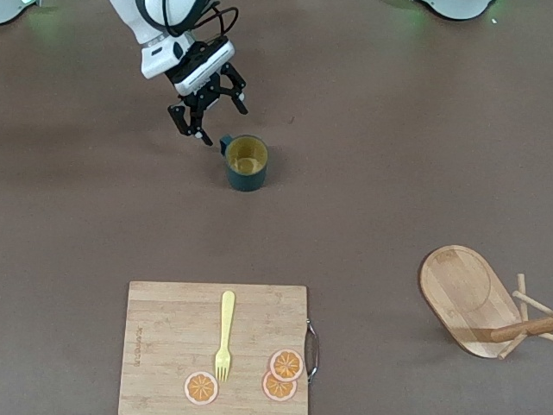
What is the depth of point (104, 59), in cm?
125.6
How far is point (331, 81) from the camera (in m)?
1.23
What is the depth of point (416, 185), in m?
1.14
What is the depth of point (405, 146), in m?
1.17
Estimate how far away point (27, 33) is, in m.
1.28
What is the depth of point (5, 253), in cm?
110.3
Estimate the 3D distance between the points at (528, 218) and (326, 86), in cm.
48.0
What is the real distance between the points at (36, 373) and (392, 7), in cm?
107.6
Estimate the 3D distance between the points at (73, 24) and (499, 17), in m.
0.96
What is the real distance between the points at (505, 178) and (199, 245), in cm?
62.8
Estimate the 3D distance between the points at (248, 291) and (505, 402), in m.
0.48
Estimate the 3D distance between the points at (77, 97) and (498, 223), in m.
0.90
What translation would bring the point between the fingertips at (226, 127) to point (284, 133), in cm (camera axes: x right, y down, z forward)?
12.1, -0.1, 11.6
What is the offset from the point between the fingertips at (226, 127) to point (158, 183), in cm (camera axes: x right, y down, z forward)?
-13.7, 10.4, 8.1
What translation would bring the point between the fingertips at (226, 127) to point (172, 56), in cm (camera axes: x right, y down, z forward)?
-8.7, -9.1, -17.2
